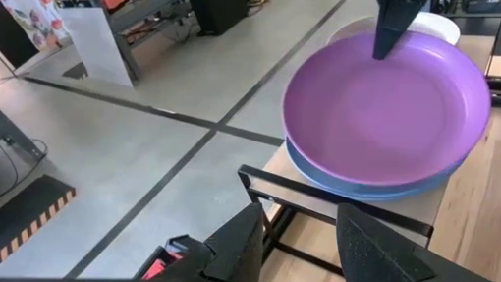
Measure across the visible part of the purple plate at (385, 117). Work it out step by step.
True size ≈ 19.4 cm
Edges: (283, 114), (490, 105)
Size in pixels = sqrt((490 - 283)^2 + (114 - 105)^2) = 207 px
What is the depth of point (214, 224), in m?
1.667
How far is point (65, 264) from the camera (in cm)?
171.2
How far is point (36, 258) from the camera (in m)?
1.792
